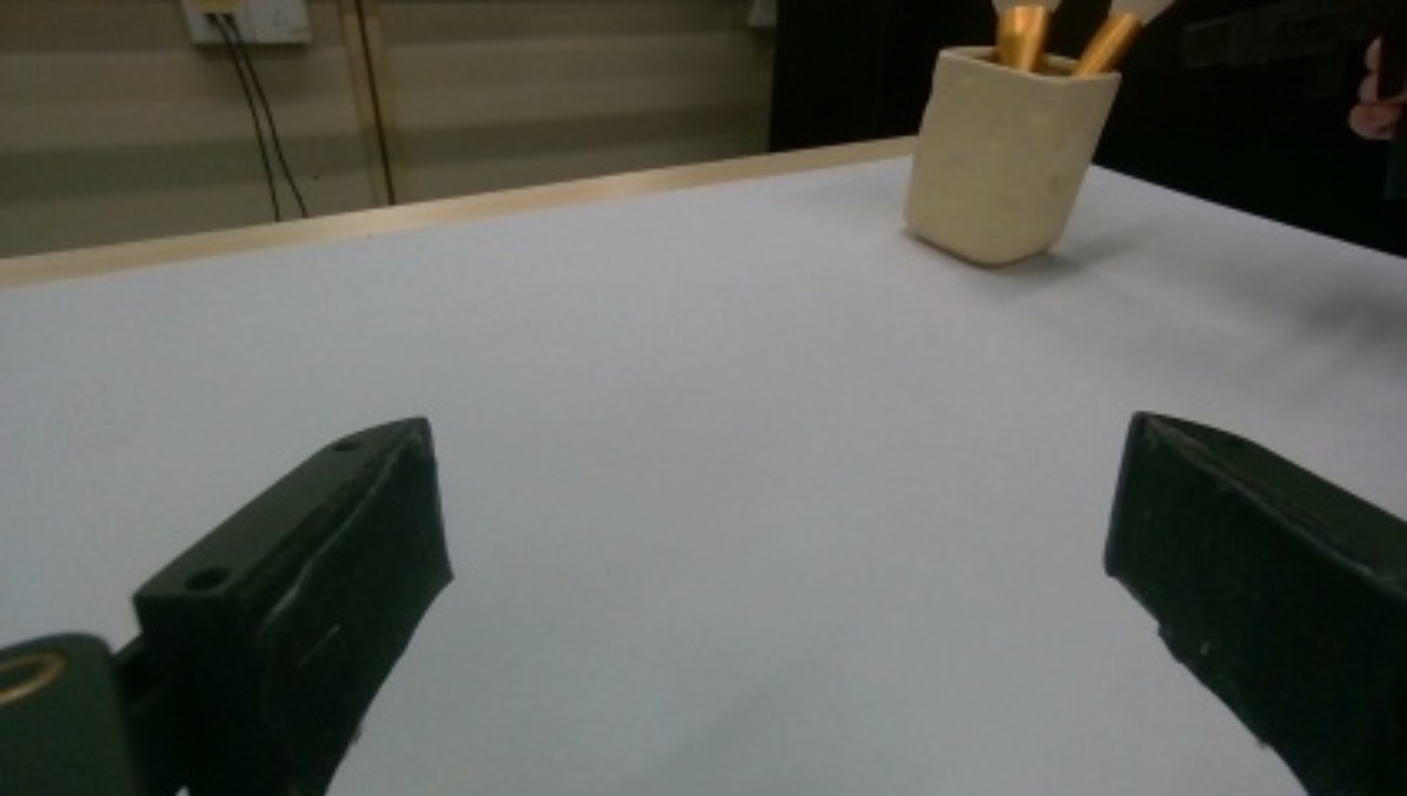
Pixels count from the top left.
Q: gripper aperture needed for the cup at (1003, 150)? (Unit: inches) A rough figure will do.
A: 4 inches.
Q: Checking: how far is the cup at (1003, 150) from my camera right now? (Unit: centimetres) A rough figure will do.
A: 39 centimetres.
